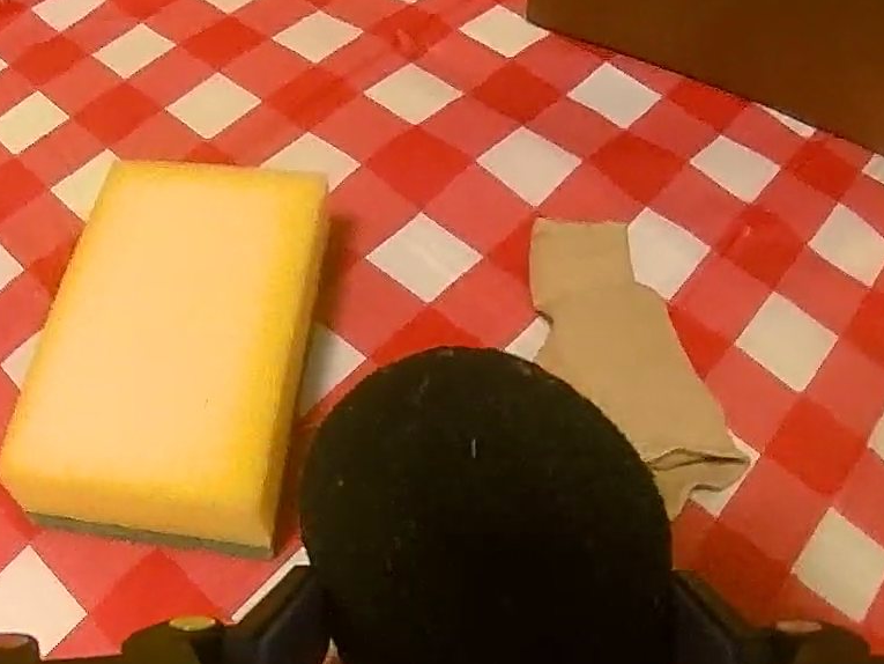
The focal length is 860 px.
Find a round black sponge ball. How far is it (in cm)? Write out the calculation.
Location: (484, 533)
Opposite edges: (328, 609), (662, 507)
Apparent size = √((662 − 328)² + (609 − 507)²) = 349 px
Actual size ≈ 5.9 cm
Depth = focal length × actual size / apparent size = 860 × 5.9 / 349 = 14.5 cm
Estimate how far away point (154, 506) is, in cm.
19.5
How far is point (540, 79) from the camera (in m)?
0.32
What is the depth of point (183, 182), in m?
0.24
